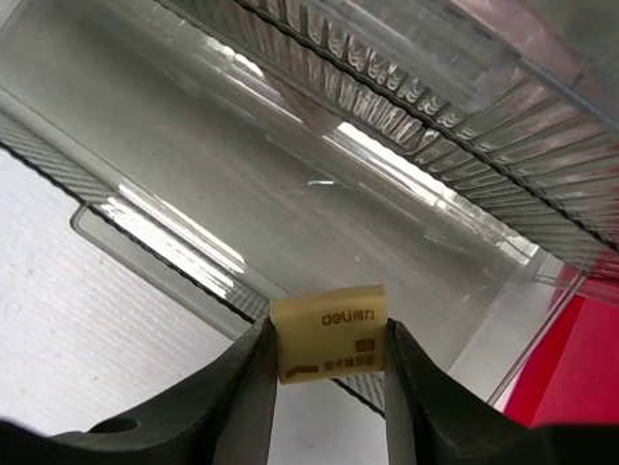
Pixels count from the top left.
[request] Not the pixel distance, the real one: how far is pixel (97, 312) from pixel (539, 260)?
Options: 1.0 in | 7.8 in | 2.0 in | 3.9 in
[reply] 7.8 in
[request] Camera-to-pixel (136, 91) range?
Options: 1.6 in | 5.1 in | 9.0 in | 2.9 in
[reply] 9.0 in
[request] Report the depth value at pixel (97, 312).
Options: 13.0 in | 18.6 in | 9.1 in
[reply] 9.1 in
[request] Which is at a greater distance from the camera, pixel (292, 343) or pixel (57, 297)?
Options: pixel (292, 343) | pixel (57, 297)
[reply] pixel (57, 297)
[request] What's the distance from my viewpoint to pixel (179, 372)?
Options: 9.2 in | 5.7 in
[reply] 9.2 in
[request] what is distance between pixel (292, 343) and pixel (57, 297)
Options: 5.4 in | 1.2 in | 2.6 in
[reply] 5.4 in
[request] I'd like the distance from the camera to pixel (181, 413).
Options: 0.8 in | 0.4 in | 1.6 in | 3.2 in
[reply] 3.2 in
